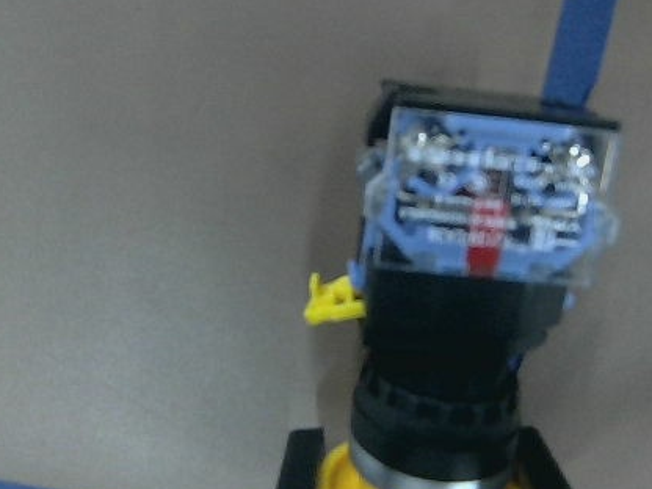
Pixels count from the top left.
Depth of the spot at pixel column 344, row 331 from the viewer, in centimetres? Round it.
I'd say 15 cm.

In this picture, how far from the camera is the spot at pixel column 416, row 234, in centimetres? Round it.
Around 11 cm.

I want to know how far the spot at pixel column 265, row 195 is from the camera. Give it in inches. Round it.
6 in, roughly.

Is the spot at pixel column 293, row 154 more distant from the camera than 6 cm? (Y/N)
Y.

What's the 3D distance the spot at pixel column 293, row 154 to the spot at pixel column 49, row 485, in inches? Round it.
Roughly 4 in in a straight line.

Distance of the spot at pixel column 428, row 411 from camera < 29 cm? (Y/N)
Y.

